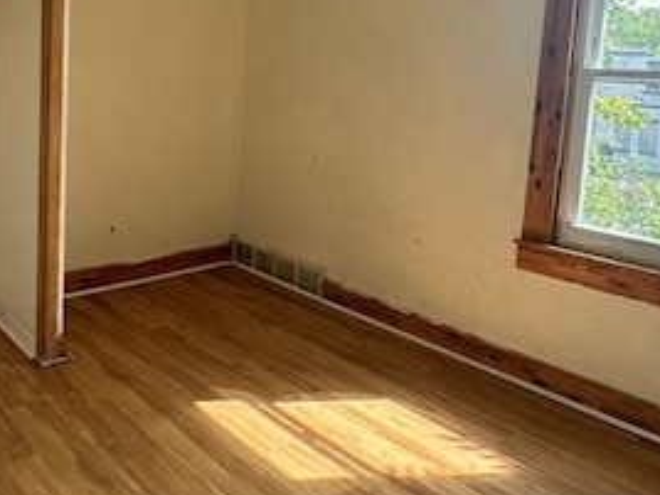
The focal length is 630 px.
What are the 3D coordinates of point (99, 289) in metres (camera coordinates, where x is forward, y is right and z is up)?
(3.69, -1.38, -0.23)

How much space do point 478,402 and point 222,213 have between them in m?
2.11

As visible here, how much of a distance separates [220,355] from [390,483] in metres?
1.07

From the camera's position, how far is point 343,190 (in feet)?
12.0

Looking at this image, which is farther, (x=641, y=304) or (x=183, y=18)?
(x=183, y=18)

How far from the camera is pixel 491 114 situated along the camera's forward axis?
117 inches

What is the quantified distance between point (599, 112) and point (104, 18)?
257 centimetres

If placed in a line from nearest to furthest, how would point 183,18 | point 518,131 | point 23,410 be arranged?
point 23,410 < point 518,131 < point 183,18

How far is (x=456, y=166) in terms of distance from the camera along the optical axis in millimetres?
3151

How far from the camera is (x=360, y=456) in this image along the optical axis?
8.03ft

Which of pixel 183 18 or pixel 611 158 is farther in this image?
pixel 183 18

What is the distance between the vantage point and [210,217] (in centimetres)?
422

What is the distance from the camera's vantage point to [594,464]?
256cm

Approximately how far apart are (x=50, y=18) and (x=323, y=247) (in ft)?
6.72

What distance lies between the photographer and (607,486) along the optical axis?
8.03ft

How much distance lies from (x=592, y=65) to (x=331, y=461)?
6.13 ft

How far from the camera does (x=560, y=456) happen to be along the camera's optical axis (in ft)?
8.46

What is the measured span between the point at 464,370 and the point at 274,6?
2.34 meters

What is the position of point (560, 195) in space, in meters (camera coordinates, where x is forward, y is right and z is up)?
(2.86, 0.96, 0.25)

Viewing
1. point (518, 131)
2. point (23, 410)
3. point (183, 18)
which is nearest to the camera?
point (23, 410)

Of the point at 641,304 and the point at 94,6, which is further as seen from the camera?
the point at 94,6

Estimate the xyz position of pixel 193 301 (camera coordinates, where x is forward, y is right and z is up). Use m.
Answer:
(3.67, -0.81, -0.28)

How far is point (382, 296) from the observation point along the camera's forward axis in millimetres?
3587
